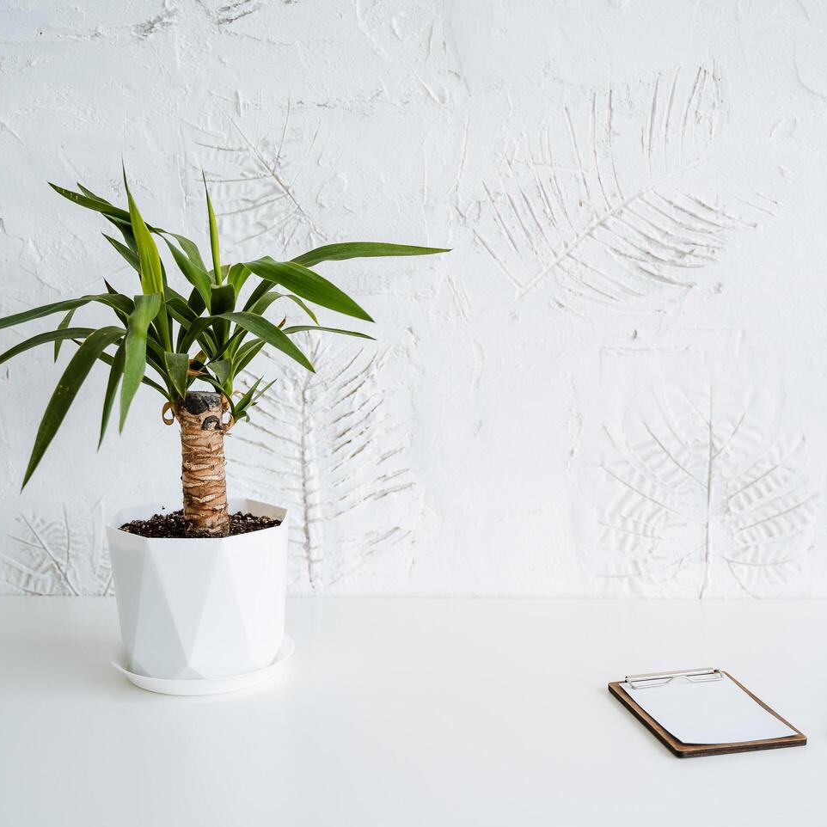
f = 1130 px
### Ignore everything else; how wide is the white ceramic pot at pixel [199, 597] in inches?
5.5

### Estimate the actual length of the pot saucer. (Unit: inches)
5.4

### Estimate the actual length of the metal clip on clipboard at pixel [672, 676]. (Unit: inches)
3.4

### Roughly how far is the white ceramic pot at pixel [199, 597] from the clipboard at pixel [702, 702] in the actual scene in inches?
16.4

